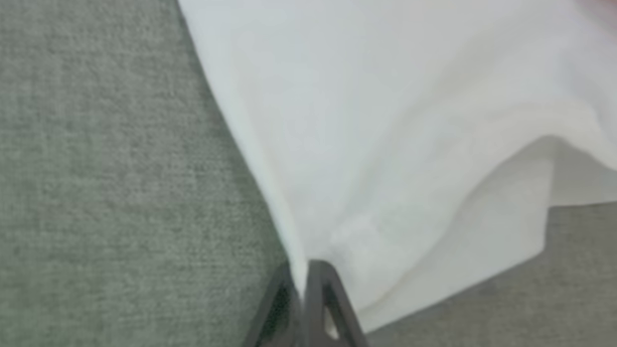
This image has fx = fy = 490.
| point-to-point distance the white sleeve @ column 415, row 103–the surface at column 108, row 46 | 0.072 m |
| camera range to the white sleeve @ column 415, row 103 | 0.127 m |
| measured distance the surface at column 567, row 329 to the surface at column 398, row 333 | 0.049 m |
